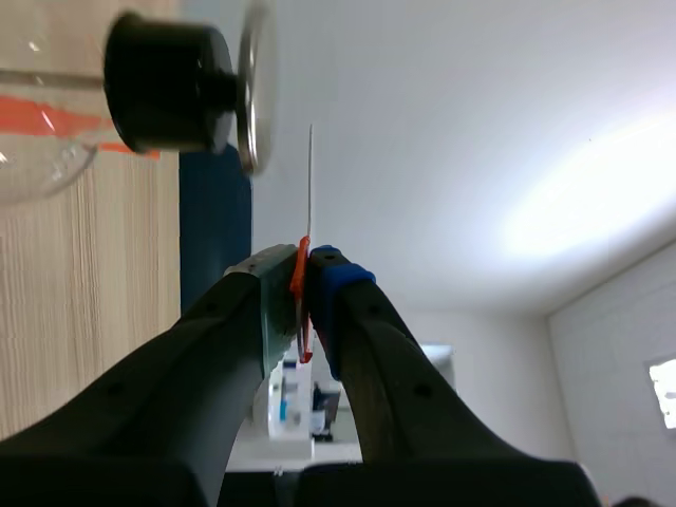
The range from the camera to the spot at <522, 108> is 121.2 centimeters.
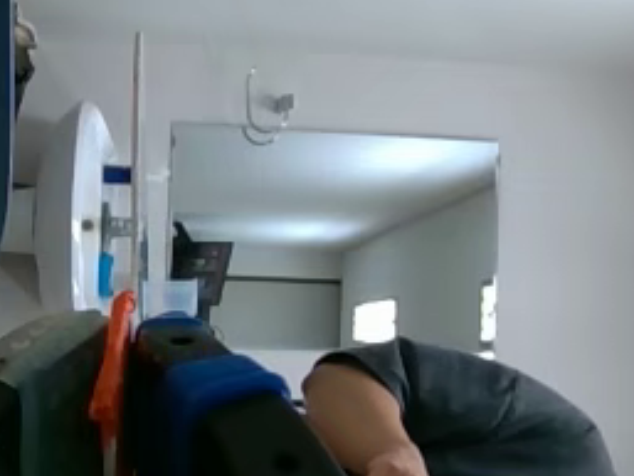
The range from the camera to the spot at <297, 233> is 325.3 centimeters.
